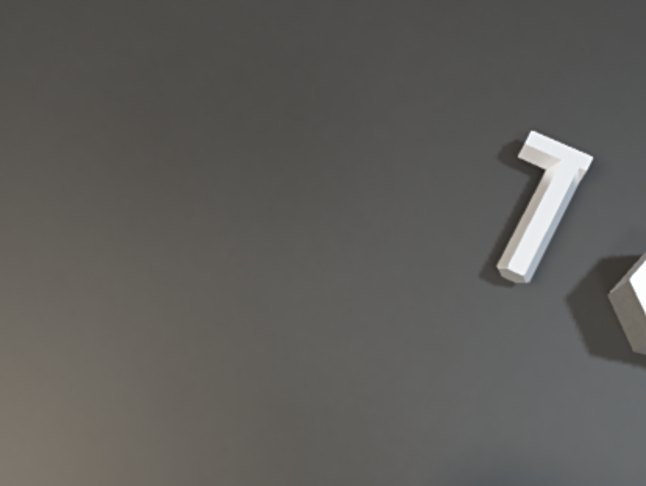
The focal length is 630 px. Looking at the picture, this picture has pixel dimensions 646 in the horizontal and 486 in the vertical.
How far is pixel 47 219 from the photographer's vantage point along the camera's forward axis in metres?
0.17

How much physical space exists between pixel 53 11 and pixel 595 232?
0.17 meters

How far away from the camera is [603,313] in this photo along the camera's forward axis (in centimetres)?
16.0

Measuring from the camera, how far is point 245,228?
0.17 metres

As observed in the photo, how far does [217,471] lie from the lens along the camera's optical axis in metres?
0.15

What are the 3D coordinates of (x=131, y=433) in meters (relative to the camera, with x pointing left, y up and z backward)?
(0.048, -0.047, -0.153)

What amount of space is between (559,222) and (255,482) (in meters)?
0.10

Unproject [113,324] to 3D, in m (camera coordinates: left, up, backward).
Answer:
(0.055, -0.021, -0.163)

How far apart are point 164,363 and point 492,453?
0.08m

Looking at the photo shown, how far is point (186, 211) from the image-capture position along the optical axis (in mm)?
173

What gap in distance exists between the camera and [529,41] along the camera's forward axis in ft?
0.62

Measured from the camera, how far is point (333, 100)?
0.18 metres

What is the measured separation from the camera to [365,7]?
0.640 feet

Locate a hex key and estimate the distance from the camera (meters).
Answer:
(542,203), 0.163 meters
